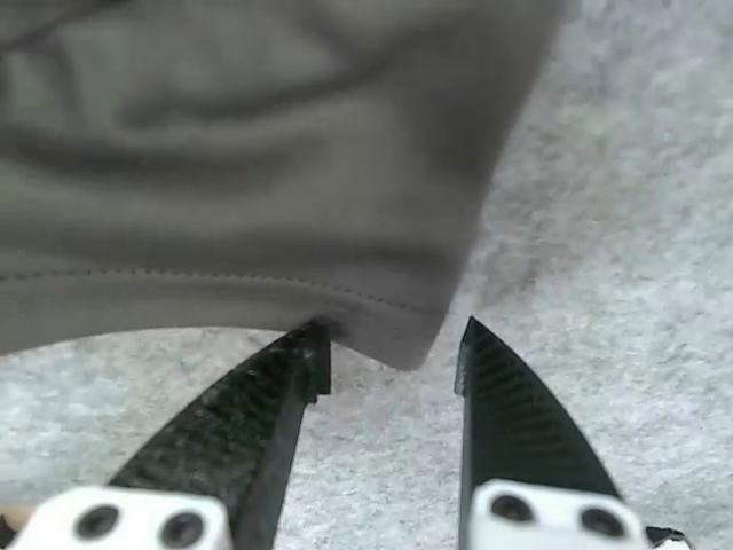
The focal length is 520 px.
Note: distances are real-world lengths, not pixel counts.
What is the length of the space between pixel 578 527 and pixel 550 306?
6.9 cm

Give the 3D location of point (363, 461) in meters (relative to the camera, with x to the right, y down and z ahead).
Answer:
(0.001, 0.063, 0.172)

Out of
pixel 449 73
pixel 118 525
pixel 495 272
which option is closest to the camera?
pixel 118 525

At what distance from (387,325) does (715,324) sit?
9.1 centimetres

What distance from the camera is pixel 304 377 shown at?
11.7 cm

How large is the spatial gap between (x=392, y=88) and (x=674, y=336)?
0.107 m

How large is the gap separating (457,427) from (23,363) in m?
0.124

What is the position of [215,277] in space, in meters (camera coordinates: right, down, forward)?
(-0.033, 0.002, 0.119)

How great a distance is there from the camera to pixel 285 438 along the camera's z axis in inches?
4.04

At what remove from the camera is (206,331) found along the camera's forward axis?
0.427 feet

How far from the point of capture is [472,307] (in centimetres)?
13.3

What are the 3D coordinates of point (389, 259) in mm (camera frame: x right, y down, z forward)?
(7, -2, 121)

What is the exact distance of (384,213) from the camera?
4.47 inches

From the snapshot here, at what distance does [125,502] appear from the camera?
75 millimetres

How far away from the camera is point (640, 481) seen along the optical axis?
194 millimetres

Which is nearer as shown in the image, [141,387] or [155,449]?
[155,449]

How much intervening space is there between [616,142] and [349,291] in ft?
0.216

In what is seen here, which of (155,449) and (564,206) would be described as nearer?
(155,449)

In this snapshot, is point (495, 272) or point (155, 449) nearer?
point (155, 449)

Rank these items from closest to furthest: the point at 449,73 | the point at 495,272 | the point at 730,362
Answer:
the point at 449,73, the point at 495,272, the point at 730,362

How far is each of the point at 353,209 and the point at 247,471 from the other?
0.184 ft

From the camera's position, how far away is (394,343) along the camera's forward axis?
0.446 feet

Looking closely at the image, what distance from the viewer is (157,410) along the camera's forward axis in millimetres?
150
